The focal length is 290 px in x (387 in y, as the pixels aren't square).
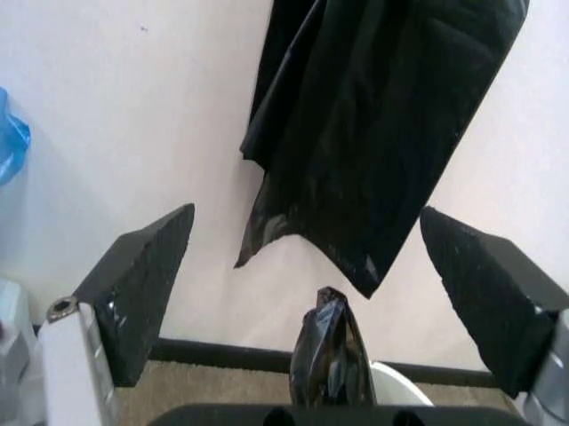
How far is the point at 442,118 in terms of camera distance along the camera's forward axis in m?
0.396

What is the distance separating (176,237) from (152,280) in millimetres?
19

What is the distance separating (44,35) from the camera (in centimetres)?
34.8

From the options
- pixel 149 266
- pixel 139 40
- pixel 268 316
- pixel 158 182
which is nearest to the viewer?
pixel 149 266

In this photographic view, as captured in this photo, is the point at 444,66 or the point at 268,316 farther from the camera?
the point at 268,316

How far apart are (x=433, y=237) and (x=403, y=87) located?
0.329 m

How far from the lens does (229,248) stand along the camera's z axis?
21.10 inches

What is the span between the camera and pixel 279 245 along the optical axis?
1.816 feet

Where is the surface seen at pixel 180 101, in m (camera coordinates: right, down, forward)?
(-0.144, -0.120, 0.409)

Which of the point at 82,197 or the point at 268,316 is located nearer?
the point at 82,197

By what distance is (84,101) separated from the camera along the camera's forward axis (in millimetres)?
387

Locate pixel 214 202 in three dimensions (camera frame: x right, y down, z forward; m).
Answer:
(-0.114, -0.015, 0.489)

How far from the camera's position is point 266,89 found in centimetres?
40.4

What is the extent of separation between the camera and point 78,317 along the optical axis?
71 mm

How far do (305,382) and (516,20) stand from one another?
42.4 cm

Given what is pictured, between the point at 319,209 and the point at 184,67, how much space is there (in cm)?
26.7

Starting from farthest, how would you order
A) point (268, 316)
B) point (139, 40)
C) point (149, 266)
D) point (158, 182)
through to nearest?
point (268, 316) > point (158, 182) > point (139, 40) > point (149, 266)

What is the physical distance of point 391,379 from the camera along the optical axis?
1.501 ft

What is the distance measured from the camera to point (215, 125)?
43.2 cm

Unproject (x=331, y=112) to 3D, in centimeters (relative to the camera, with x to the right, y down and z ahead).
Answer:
(7.4, -11.6, 43.8)

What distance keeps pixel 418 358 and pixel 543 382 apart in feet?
2.830

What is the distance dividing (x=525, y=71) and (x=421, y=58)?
0.803 ft
